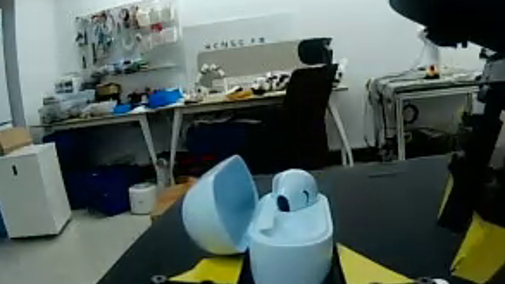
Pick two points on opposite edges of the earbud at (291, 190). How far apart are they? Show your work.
True span ≈ 1.4 cm
Endpoints: (275, 195), (317, 184)
Span in the image = √((317 − 275)² + (195 − 184)²) = 43 px
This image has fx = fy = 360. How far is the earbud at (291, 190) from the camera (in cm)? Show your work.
Depth = focal length × true span / span in the image = 360 × 1.4 / 43 = 11.7 cm
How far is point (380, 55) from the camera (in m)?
3.012
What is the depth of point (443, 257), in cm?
31.5
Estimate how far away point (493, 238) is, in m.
0.133
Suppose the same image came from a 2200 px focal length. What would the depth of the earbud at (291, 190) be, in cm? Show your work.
Depth = focal length × true span / span in the image = 2200 × 1.4 / 43 = 71.6 cm
